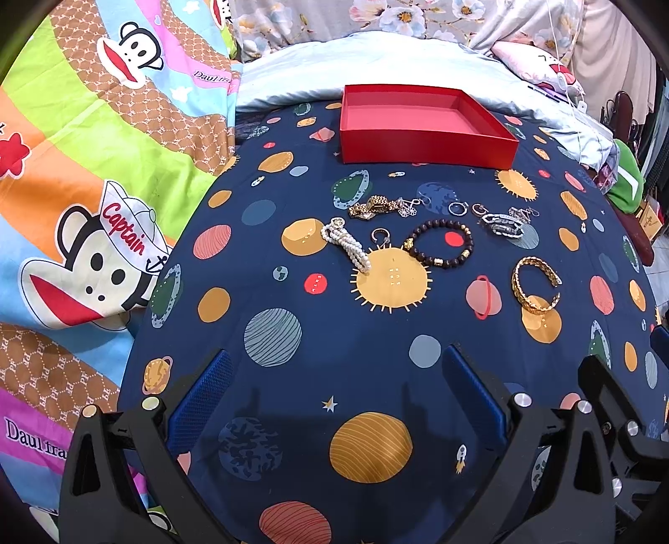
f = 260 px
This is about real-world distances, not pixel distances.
the point at 197,178 distance from the point at 528,188: 20.1 in.
camera-to-point at 374,371 distance: 6.7 in.
the point at 364,96 camera depth: 16.5 in.
the point at 197,178 compared to the point at 394,395, nearer: The point at 394,395.
estimated depth of the point at 277,387: 6.7 in.
d_depth(the point at 450,75, the point at 528,188): 9.2 in.
